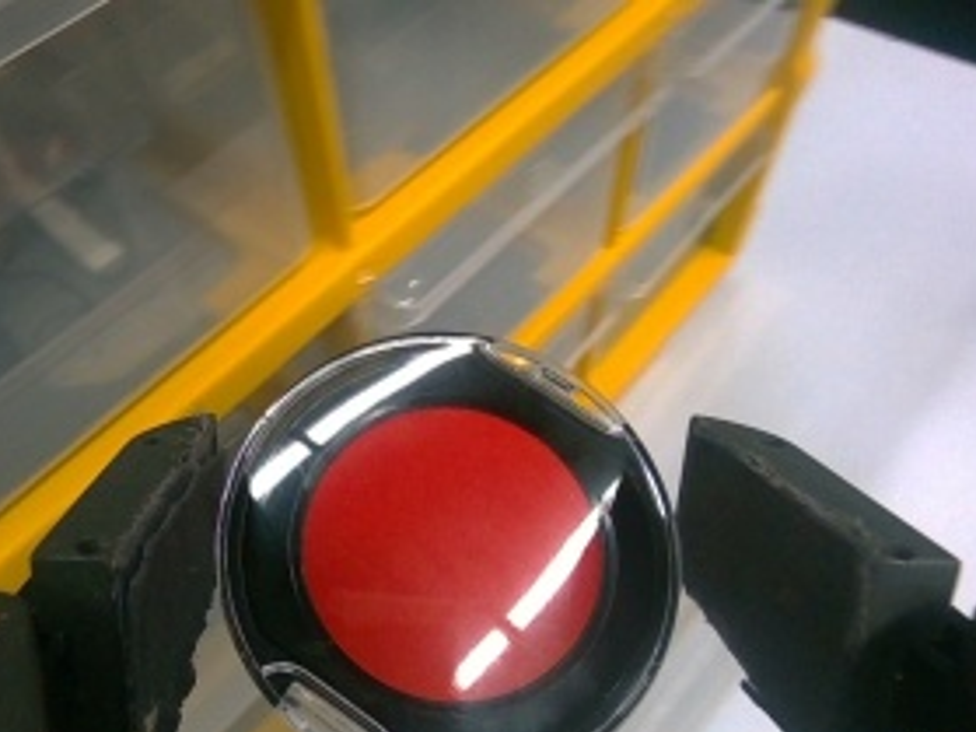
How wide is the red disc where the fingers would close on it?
32 mm.
